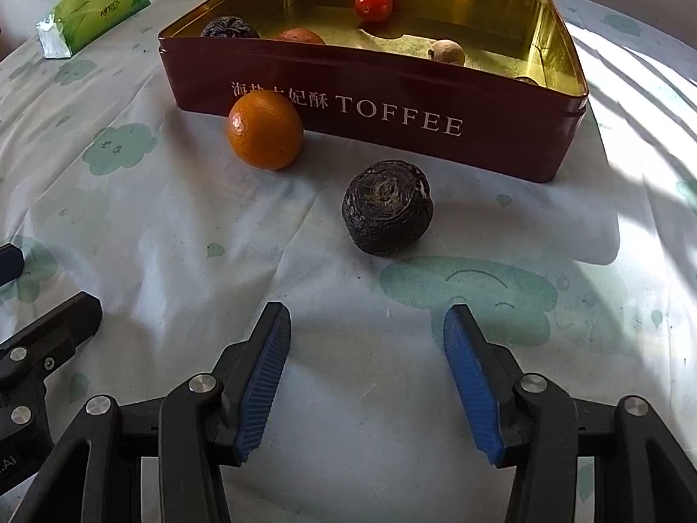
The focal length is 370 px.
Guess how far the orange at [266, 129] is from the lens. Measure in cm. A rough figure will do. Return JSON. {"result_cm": 15}
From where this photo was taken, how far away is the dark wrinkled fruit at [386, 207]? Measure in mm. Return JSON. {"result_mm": 134}
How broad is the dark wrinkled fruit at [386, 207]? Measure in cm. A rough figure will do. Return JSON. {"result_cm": 3}
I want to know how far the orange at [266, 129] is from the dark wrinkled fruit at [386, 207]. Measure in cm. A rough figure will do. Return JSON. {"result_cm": 6}
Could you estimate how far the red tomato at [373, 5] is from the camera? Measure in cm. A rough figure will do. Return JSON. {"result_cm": 26}
